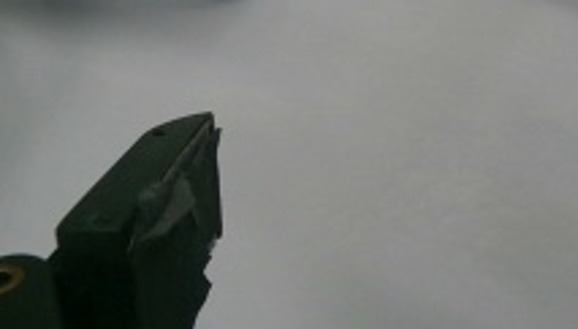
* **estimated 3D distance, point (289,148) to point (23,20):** 13 centimetres.
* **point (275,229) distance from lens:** 19 centimetres.
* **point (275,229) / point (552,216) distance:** 9 centimetres.
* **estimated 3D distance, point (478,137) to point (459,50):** 4 centimetres.
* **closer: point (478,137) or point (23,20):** Point (478,137).
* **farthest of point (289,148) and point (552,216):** Point (289,148).
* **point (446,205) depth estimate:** 18 centimetres.
